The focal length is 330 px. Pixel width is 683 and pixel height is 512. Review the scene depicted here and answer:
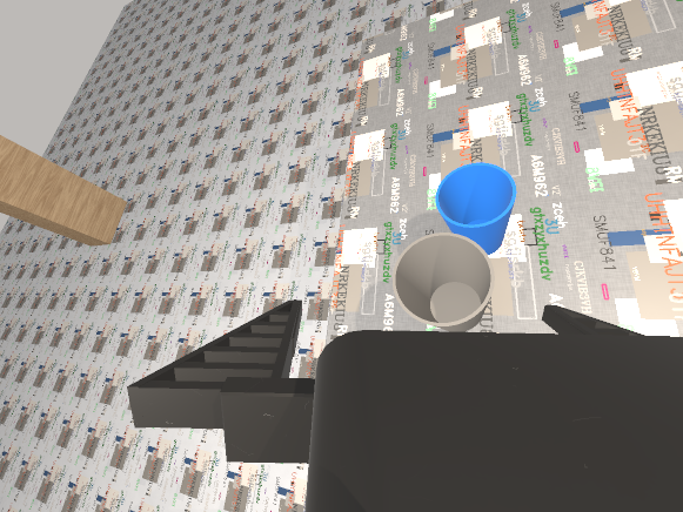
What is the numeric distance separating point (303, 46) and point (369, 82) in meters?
2.017

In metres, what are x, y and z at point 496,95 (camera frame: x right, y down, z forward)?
(0.224, -0.232, 0.473)

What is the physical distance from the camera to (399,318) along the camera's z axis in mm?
414

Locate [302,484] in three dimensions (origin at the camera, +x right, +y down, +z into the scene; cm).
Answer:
(-14.0, 81.6, 119.4)

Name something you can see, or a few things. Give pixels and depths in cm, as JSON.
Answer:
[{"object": "cup", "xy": [477, 203], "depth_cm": 38.6}]

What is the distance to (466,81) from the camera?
0.505 meters

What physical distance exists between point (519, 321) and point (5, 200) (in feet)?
8.461

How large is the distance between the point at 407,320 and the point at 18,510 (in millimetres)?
2557

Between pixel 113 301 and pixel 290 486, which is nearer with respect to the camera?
pixel 290 486

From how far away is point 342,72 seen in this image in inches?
76.79

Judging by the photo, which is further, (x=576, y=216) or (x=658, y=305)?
(x=576, y=216)

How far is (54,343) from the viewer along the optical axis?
215.1 centimetres

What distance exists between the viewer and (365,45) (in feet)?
2.096

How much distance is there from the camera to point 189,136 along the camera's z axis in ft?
7.925

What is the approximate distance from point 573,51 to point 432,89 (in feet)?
0.615

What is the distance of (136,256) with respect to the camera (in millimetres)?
2128

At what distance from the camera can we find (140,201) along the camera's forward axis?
2.367 m

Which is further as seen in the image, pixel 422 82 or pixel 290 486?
pixel 290 486
